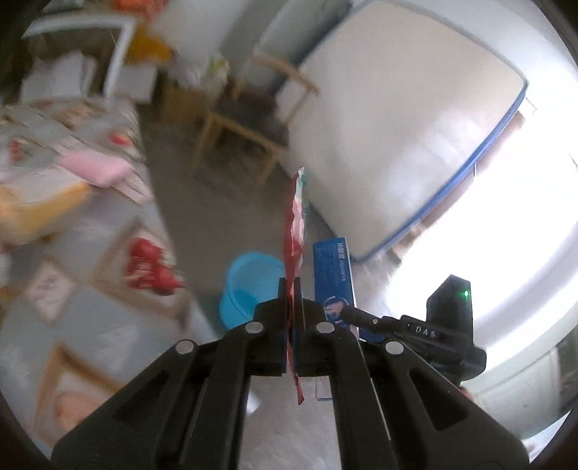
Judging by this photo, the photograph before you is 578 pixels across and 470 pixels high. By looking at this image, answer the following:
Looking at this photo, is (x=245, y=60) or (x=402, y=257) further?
(x=402, y=257)

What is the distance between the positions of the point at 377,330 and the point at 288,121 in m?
1.236

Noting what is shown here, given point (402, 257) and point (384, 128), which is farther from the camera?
point (402, 257)

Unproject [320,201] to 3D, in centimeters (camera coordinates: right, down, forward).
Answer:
(20.9, -20.7, 154.3)

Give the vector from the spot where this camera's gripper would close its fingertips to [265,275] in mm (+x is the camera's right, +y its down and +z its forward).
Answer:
(-89, 123, 646)

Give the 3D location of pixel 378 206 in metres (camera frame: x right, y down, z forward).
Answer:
(0.547, -0.152, 1.297)

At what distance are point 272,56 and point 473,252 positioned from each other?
254.0cm

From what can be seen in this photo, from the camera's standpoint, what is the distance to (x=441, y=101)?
941 mm

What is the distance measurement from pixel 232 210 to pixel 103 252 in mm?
919

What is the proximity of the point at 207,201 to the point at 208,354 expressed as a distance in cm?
106.0

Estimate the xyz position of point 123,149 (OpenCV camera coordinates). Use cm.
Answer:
(-31.0, -15.0, 30.5)

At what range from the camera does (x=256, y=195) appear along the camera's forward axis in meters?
1.301

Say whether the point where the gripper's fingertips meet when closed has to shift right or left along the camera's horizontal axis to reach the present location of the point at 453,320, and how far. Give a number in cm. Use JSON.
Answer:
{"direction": "right", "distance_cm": 17.8}

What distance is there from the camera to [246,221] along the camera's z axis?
1110 mm

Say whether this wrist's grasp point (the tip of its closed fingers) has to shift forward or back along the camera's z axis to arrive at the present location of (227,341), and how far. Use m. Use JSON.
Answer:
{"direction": "back", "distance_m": 0.061}

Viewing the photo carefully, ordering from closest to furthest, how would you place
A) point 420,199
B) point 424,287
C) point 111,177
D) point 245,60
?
point 111,177, point 420,199, point 245,60, point 424,287

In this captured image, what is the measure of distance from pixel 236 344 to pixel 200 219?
3.154ft

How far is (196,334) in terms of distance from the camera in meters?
0.205

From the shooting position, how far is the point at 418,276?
1.931 m

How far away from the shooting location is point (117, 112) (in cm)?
36.0

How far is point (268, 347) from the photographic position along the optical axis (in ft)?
0.236

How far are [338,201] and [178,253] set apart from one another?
1.052m

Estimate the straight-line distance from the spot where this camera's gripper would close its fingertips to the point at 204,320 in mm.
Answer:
156

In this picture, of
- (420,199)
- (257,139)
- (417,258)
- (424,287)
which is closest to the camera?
(257,139)

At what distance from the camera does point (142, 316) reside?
181 millimetres

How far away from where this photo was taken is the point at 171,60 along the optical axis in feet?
3.963

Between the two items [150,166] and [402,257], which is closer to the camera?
[150,166]
